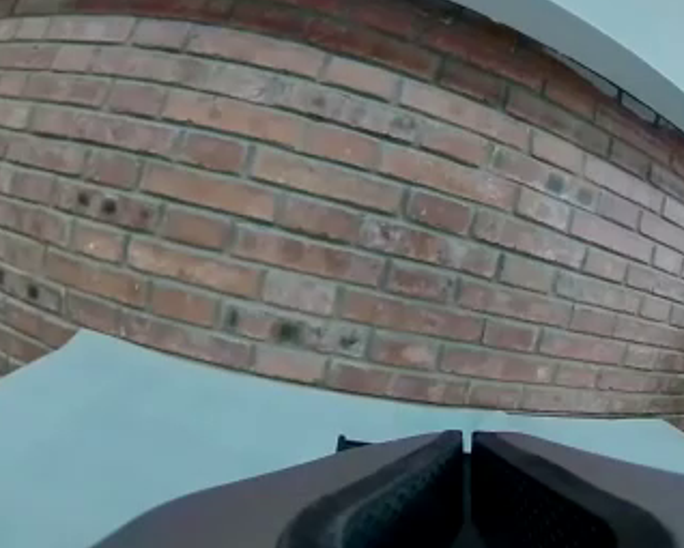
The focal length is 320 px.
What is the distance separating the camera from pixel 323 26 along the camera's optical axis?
1.510ft

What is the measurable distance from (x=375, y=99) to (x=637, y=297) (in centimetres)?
63.7

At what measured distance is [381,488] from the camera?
0.218ft

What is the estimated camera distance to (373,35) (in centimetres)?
45.7

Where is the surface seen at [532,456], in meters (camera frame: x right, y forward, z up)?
(0.049, 0.072, -0.052)

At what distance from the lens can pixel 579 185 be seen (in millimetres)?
460

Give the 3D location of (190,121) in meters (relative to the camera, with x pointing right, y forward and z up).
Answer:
(-0.243, 0.491, 0.226)

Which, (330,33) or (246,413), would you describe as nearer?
(246,413)

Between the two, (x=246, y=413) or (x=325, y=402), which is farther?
(x=325, y=402)

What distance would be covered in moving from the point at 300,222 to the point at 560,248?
43.9cm

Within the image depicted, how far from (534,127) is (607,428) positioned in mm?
608

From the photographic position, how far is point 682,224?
44.7cm

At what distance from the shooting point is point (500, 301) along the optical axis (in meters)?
0.494

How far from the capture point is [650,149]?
436 mm

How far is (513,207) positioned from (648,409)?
2.023 feet

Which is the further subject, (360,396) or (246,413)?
(360,396)

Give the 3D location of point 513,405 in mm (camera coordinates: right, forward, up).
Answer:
(299, 514, -250)

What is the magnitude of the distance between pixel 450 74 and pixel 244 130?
1.086ft

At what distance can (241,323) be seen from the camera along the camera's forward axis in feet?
1.706

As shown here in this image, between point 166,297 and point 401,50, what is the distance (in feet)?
1.726

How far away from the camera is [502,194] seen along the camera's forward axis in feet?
1.555
